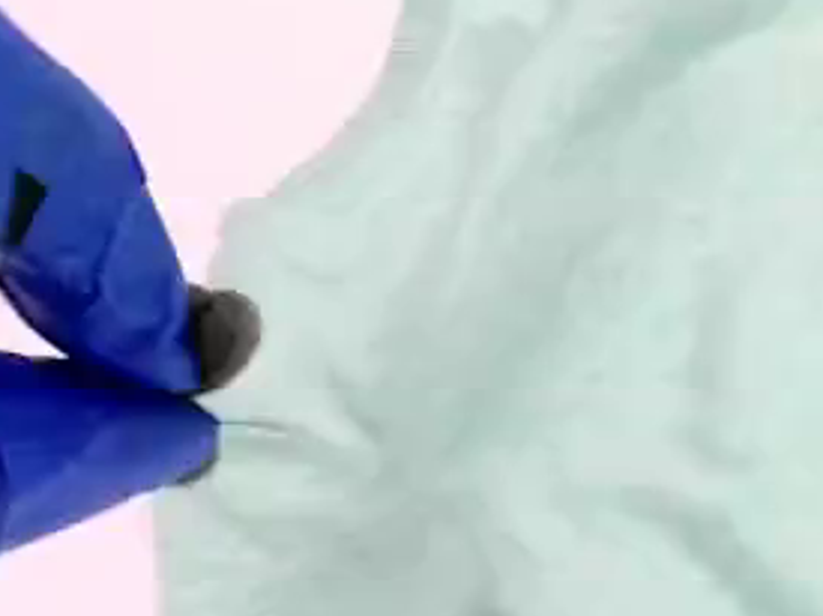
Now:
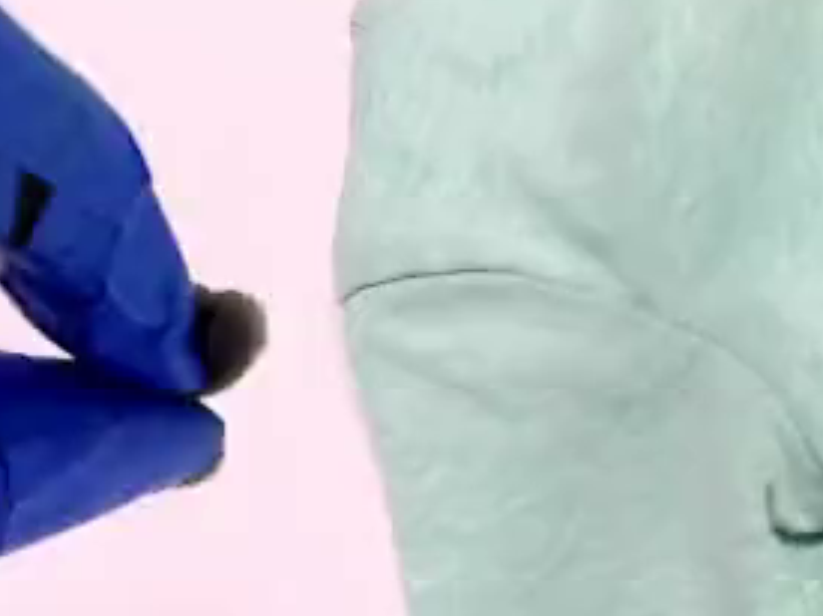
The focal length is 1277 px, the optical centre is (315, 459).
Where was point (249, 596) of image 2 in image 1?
out of view
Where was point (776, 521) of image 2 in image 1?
out of view
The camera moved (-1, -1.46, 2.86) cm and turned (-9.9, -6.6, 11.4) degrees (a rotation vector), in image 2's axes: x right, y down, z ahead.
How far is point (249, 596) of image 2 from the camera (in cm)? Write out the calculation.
In image 1: out of view, so can't triangulate
Depth ≈ 20.4 cm
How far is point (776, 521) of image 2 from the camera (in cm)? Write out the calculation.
In image 1: out of view, so can't triangulate
Depth ≈ 15.5 cm
